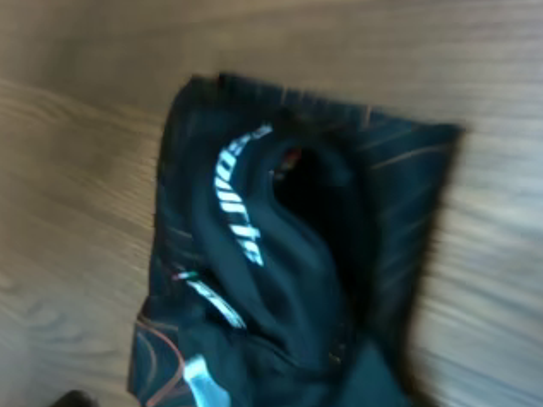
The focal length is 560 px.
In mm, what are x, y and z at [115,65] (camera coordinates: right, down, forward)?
(-103, -91, 364)

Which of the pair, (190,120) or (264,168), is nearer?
(264,168)

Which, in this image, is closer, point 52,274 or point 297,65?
point 297,65

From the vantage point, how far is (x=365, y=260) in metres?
0.234

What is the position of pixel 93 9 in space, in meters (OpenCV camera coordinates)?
(-0.122, -0.133, 0.376)

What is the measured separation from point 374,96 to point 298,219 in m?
0.077

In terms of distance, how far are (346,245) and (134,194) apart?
6.87 inches

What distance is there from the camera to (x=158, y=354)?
0.983 ft

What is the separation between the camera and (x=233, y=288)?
24.2cm

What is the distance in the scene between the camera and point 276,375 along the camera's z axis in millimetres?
252

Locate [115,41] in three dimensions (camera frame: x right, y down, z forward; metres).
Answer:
(-0.103, -0.107, 0.364)

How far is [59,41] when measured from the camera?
0.401 m

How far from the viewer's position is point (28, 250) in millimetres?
434

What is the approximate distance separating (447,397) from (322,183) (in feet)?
0.358

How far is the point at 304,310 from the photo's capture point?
0.725 feet

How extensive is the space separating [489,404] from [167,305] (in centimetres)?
16.4

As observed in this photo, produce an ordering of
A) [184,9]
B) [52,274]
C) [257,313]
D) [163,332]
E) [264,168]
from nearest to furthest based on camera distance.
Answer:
[264,168] < [257,313] < [163,332] < [184,9] < [52,274]

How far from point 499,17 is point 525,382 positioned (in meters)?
0.147

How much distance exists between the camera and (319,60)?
27.6 cm

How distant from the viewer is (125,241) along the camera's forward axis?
36.4cm

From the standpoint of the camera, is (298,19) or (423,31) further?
(298,19)

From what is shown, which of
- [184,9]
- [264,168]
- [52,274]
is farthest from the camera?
[52,274]

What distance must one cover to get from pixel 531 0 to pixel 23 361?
0.434 m
